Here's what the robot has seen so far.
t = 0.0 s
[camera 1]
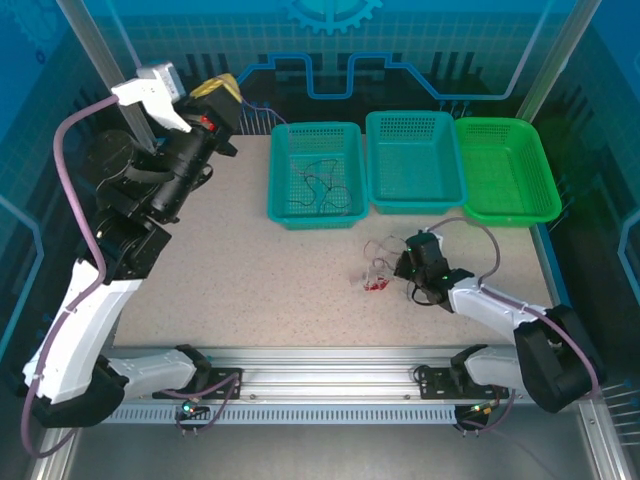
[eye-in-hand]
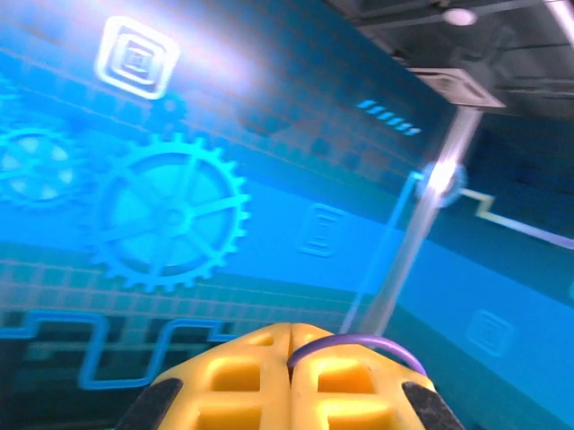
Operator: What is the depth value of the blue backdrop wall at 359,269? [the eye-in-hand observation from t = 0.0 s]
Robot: 87.6 centimetres
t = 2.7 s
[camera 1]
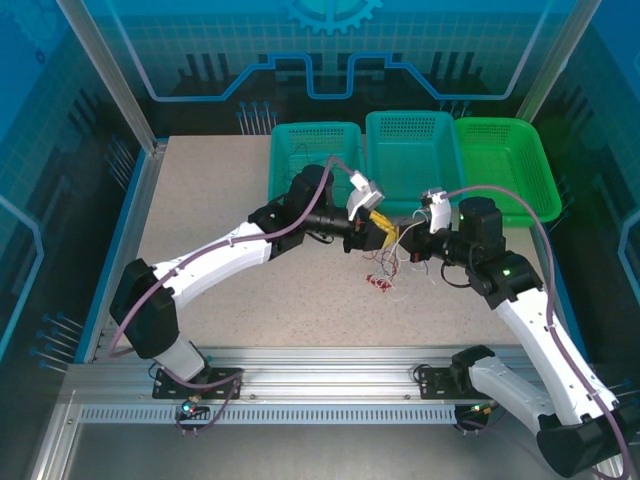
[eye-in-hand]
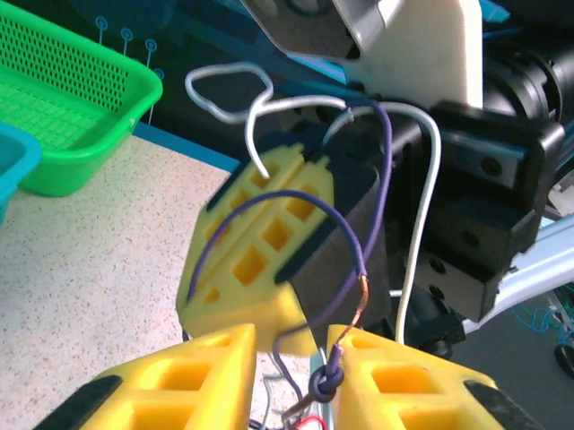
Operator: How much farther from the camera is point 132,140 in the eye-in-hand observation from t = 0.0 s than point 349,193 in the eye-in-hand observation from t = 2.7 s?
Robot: 43.6 centimetres
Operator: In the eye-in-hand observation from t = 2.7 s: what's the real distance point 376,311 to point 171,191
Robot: 44.8 centimetres
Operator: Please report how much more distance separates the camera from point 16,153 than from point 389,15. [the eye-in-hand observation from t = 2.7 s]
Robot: 24.7 centimetres
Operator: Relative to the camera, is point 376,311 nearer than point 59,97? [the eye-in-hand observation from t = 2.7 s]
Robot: yes
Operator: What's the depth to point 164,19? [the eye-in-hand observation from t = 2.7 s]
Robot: 49.8 centimetres
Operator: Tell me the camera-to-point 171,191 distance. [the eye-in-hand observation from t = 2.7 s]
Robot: 51.2 centimetres
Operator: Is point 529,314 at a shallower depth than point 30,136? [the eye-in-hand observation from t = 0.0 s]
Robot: no
